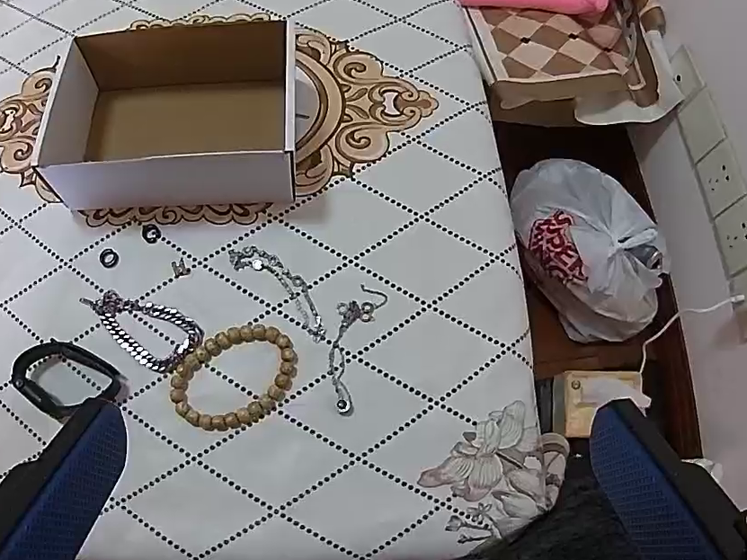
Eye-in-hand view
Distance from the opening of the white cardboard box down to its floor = 2.7 inches
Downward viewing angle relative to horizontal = 70°
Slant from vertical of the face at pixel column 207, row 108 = 88°
